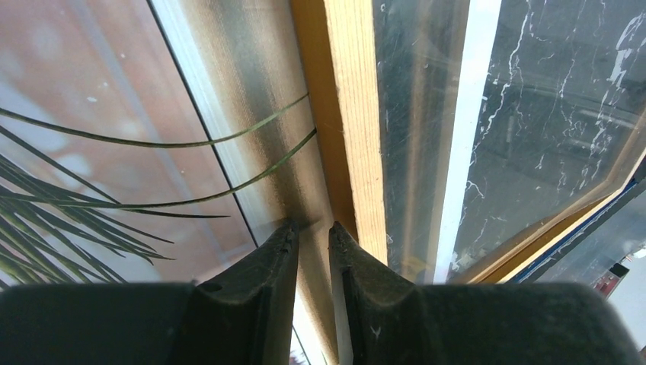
As far as I can tell, the point at <213, 181> is 4.6 in from the camera.
As far as I can tell, the point at <599, 171> is 13.2 in from the camera.
The point at <81, 42> sits 3.1 in from the camera.
From where the picture was taken, the point at <251, 143> is about 4.6 in away.
The camera's distance to the point at <512, 144> comes out to 8.6 in.
Measured from the camera, the point at <299, 166> is 5.3 in away.
The point at <512, 144> lies at a distance from the point at <299, 166> of about 6.4 in.
Going straight from the point at <81, 42> to the point at <213, 181> covers 2.2 in.
